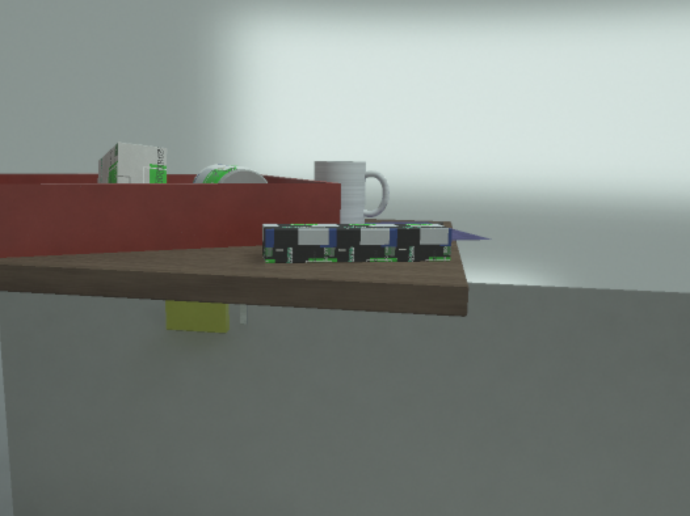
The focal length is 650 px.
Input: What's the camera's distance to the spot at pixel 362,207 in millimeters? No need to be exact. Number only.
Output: 964
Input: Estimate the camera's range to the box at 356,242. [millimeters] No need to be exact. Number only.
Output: 677
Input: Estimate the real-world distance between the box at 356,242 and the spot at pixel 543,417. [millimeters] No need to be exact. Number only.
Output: 2215
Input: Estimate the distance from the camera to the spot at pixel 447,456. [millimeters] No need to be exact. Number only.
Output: 2264
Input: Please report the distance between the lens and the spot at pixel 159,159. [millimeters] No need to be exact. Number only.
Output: 847
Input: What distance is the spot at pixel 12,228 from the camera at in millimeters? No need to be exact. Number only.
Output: 658
